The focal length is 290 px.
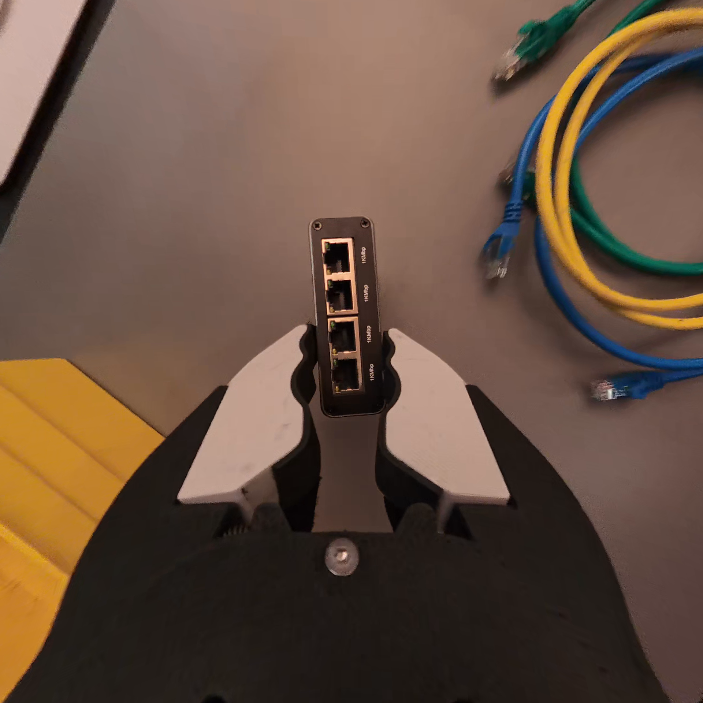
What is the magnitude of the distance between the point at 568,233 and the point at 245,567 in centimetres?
18.7

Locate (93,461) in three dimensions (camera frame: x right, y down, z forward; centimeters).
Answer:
(-14.0, 6.0, 16.0)

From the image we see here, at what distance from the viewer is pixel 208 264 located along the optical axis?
7.71 inches

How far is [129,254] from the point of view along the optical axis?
0.656 ft

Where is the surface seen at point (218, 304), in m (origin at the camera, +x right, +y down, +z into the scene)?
(-0.090, -0.032, 0.199)

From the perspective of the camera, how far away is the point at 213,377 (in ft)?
0.675

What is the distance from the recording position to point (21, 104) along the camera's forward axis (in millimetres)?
190

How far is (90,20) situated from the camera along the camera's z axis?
0.184 meters

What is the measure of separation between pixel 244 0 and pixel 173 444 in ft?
0.826

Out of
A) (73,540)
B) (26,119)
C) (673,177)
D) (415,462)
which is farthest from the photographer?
(26,119)

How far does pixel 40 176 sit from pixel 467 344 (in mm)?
305

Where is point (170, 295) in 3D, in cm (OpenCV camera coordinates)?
(-12.3, -3.8, 20.1)

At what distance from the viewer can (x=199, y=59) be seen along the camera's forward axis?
180 mm

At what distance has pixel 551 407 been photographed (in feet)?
0.612

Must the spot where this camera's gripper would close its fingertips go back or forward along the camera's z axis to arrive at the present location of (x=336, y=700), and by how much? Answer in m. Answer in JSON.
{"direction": "back", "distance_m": 0.107}

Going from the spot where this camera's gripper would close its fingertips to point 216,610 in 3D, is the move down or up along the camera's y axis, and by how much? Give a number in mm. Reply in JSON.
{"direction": "down", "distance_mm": 48}

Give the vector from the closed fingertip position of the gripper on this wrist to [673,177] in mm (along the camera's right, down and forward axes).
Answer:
(180, -88, 20)

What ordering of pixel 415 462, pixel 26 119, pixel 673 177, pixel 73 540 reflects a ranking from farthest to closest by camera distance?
pixel 26 119 → pixel 673 177 → pixel 73 540 → pixel 415 462

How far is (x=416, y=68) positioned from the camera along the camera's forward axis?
0.170 metres

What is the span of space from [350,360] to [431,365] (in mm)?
39

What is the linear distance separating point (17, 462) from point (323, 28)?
0.278 m

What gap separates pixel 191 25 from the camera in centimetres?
17.8

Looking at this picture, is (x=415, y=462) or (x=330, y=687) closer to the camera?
(x=330, y=687)

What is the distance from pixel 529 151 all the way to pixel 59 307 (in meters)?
0.314

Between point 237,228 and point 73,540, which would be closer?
point 73,540

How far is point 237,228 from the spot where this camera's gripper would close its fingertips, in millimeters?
112

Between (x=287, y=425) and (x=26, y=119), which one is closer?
(x=287, y=425)
